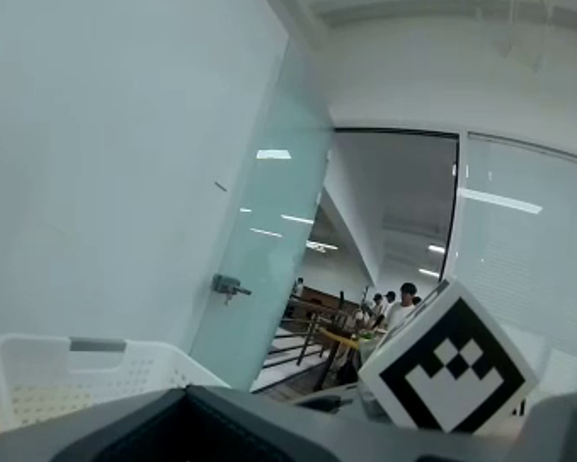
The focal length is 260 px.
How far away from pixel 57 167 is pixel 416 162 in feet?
10.849

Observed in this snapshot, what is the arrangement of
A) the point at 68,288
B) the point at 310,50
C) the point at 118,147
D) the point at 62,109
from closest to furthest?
the point at 62,109 → the point at 68,288 → the point at 118,147 → the point at 310,50

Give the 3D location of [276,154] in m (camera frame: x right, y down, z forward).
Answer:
(-0.049, -0.390, 1.336)

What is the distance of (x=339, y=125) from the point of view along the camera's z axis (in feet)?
6.730

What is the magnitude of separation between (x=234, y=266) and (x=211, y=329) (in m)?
0.308

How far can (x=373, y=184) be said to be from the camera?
3914mm

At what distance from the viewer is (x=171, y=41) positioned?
764mm

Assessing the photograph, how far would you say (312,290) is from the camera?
4726 millimetres

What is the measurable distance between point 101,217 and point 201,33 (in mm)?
842

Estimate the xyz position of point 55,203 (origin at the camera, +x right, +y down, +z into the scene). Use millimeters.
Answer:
(-607, -94, 498)

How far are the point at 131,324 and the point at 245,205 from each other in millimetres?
711

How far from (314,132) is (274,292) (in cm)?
104.4

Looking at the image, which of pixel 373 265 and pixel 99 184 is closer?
pixel 99 184

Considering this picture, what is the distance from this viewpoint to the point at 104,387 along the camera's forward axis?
23.7 cm

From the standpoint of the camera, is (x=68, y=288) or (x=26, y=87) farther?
(x=68, y=288)

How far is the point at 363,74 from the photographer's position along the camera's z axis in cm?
209.8

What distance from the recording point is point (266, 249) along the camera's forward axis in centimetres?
138.1

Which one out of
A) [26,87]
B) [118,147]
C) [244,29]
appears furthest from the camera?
[244,29]

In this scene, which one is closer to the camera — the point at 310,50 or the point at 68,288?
the point at 68,288

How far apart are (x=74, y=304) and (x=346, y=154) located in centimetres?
285.9

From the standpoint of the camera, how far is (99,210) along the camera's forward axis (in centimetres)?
62.5

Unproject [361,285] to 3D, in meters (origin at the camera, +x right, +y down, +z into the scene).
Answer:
(1.259, 0.891, 4.527)

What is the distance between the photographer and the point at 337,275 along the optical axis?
15.262 feet
